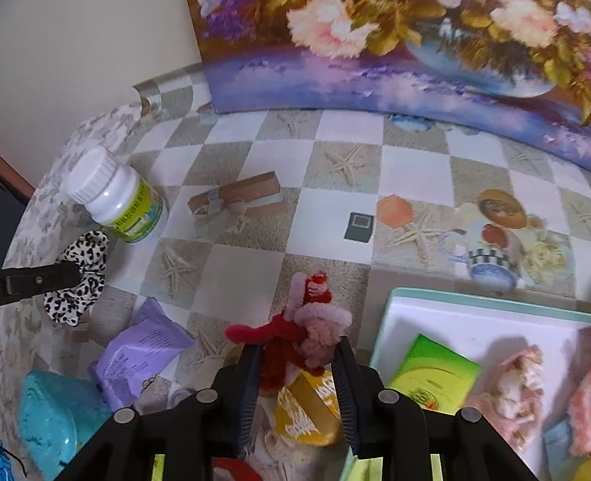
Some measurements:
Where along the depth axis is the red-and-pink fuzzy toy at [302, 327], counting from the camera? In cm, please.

11.0 cm

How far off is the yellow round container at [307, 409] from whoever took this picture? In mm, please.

147 mm

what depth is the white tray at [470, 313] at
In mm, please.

160 mm

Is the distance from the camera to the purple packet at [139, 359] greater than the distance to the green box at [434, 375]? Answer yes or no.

Yes

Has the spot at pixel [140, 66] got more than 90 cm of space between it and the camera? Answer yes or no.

No

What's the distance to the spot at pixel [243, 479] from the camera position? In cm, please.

13.3 cm

